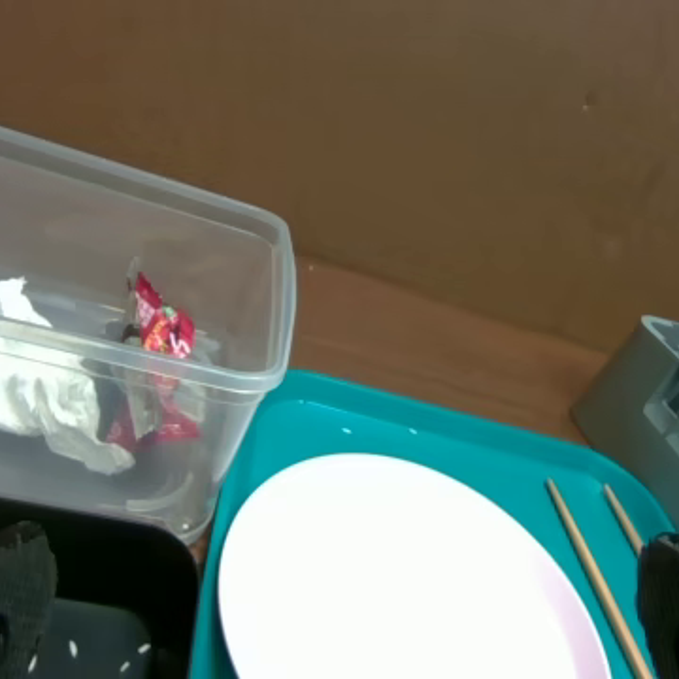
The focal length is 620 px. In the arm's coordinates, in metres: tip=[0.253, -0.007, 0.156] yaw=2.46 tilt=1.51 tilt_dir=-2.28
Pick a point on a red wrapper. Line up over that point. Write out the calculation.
Red wrapper: pixel (163, 332)
Where the gripper would land: below the picture
Offset right in the picture ≈ -0.068 m
Offset up in the picture ≈ 0.260 m
Picture right, in the arm's axes = (cos(yaw), sin(yaw)) = (cos(2.46), sin(2.46)) = (-0.777, 0.630)
Picture up, in the arm's axes = (-sin(yaw), cos(yaw)) = (-0.630, -0.777)
Move = offset right * picture right + offset up * picture up = -0.068 * (-0.777, 0.630) + 0.260 * (-0.630, -0.777) = (-0.111, -0.245) m
Goal = tip + move = (0.253, -0.007) + (-0.111, -0.245) = (0.142, -0.252) m
Distance to move = sqrt((-0.111)^2 + (-0.245)^2) = 0.269 m
Already lined up (within 0.02 m)? 0.269 >= 0.02, so no
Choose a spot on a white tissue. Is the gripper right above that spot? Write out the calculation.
White tissue: pixel (10, 385)
Where the gripper would land: below the picture
Offset right in the picture ≈ -0.116 m
Offset up in the picture ≈ 0.165 m
Picture right, in the arm's axes = (cos(yaw), sin(yaw)) = (cos(2.46), sin(2.46)) = (-0.777, 0.630)
Picture up, in the arm's axes = (-sin(yaw), cos(yaw)) = (-0.630, -0.777)
Move = offset right * picture right + offset up * picture up = -0.116 * (-0.777, 0.630) + 0.165 * (-0.630, -0.777) = (-0.014, -0.201) m
Goal = tip + move = (0.253, -0.007) + (-0.014, -0.201) = (0.239, -0.208) m
Distance to move = sqrt((-0.014)^2 + (-0.201)^2) = 0.201 m
Lined up (within 0.02 m)? 0.201 >= 0.02, so no
